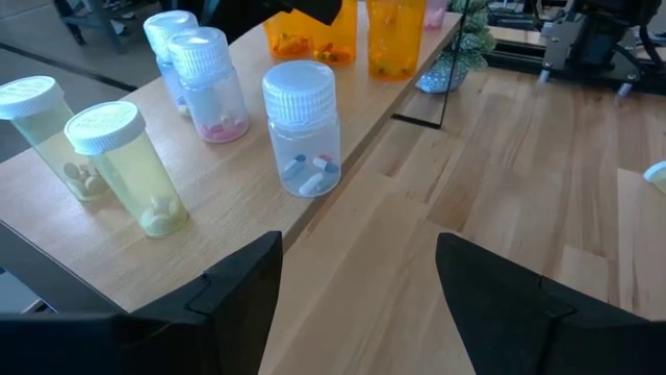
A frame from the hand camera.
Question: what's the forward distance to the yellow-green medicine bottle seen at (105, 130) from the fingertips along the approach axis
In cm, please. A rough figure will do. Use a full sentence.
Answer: The approach depth from the fingertips to the yellow-green medicine bottle seen at (105, 130) is about 3 cm.

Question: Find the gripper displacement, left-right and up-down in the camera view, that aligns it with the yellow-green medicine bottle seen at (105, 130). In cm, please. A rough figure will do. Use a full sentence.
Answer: Aiming the tool tip at the yellow-green medicine bottle seen at (105, 130) without moving forward requires 10 cm left and 3 cm up.

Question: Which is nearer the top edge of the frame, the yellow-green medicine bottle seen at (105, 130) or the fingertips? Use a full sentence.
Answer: The yellow-green medicine bottle seen at (105, 130) is nearer the top of the frame than the fingertips.

